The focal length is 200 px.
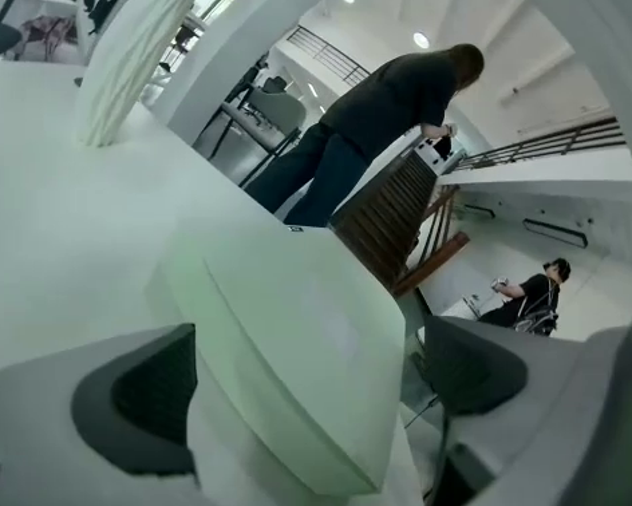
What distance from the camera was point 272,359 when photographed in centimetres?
18.2

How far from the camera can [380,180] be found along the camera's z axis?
2.38 metres

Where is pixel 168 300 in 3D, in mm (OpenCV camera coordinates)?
(-118, 41, 141)

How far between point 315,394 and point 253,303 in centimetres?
11.3

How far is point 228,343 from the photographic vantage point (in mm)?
160

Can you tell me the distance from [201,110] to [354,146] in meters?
0.85

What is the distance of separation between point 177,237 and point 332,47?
8035mm

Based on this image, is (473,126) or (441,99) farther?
(473,126)

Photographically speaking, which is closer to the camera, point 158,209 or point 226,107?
point 158,209

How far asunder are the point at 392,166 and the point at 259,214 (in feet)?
8.04

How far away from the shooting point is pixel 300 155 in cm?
86.6

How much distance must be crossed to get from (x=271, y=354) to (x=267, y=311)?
4.8cm

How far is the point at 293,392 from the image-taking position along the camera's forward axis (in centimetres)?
17.2

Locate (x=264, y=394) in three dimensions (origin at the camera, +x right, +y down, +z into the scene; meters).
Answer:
(-0.042, 0.120, 0.152)

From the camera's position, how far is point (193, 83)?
2.178 ft

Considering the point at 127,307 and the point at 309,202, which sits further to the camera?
the point at 309,202

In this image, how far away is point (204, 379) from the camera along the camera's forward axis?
12.6 cm

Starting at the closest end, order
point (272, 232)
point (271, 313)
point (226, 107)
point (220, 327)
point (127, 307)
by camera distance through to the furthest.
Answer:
point (127, 307) < point (220, 327) < point (271, 313) < point (272, 232) < point (226, 107)

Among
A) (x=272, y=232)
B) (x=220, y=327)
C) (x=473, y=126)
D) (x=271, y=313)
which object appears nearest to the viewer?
(x=220, y=327)

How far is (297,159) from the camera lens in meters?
0.87

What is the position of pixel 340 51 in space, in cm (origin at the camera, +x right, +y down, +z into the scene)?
(87.7, -646.7, 464.1)

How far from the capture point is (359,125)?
0.70 metres

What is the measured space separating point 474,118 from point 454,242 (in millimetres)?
5747
